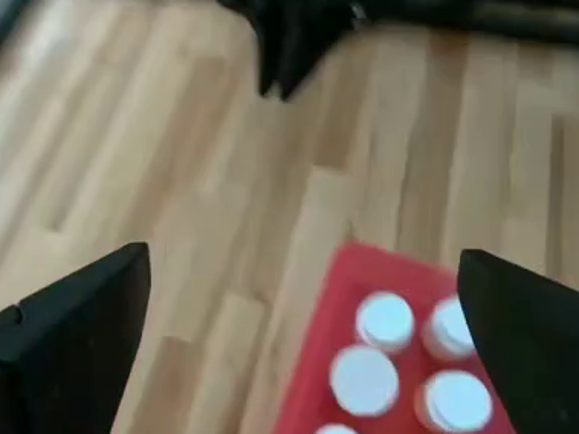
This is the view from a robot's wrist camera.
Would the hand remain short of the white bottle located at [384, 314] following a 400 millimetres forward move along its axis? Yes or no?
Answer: No
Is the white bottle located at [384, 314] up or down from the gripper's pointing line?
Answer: Down
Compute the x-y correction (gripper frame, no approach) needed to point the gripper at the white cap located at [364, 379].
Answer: Right by 57 millimetres; down by 189 millimetres
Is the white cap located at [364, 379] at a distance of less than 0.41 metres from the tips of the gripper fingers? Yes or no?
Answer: Yes
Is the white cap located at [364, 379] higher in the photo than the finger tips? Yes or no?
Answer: No
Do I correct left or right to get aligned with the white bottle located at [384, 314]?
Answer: Right
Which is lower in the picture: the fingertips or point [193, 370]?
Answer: Point [193, 370]
